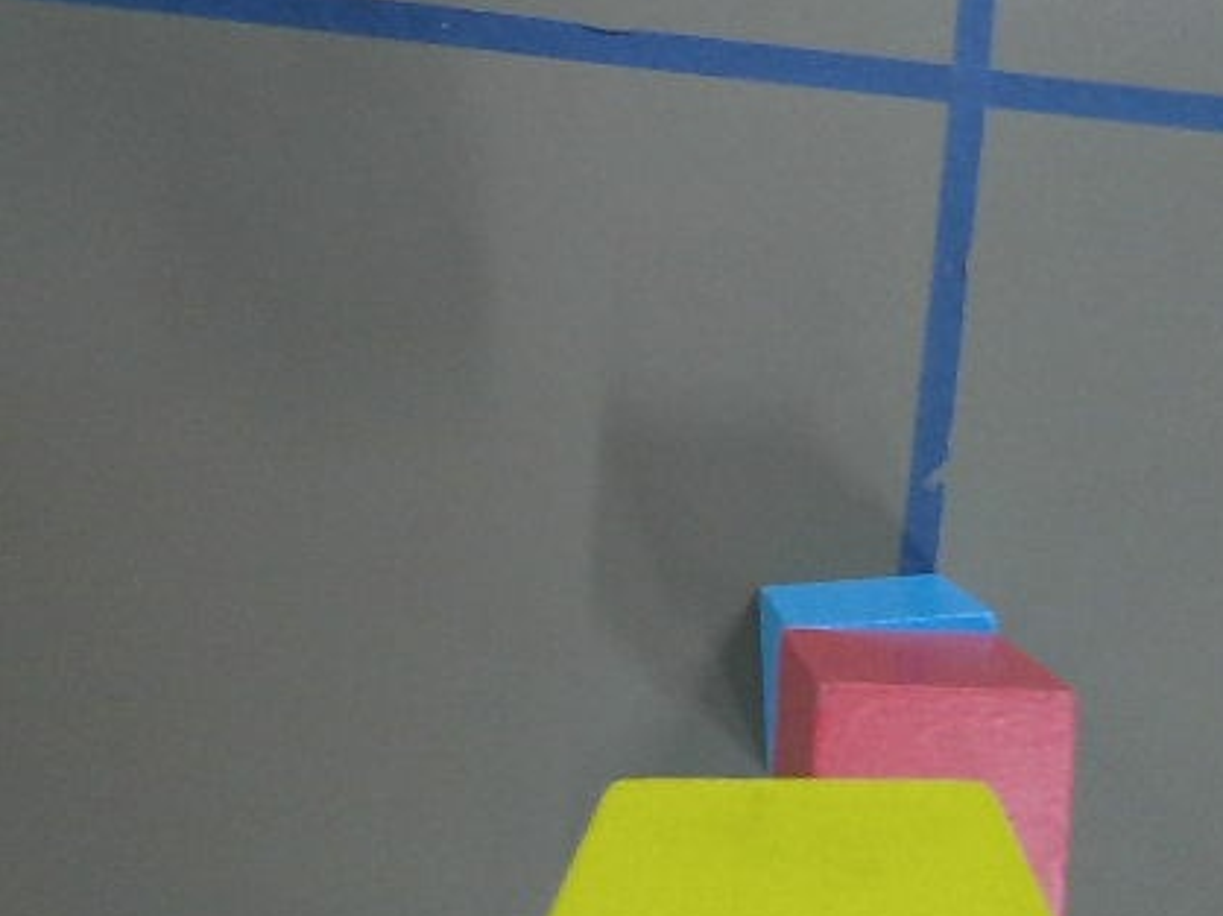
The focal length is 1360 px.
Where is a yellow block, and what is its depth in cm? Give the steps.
Location: (709, 888)
Edges: (560, 891), (1040, 891)
Size in pixels = 1040 − 560 = 480 px
Actual size ≈ 5.1 cm
Distance = focal length × actual size / size in pixels = 1360 × 5.1 / 480 = 14.4 cm
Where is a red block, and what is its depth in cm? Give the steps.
Location: (879, 703)
Edges: (785, 649), (1071, 802)
Size in pixels = √((1071 − 785)² + (802 − 649)²) = 324 px
Actual size ≈ 6.4 cm
Distance = focal length × actual size / size in pixels = 1360 × 6.4 / 324 = 26.9 cm
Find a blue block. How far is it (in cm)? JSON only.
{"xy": [905, 601], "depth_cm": 33.4}
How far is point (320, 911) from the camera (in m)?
0.35
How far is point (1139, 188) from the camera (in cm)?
36.6
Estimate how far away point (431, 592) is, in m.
0.35
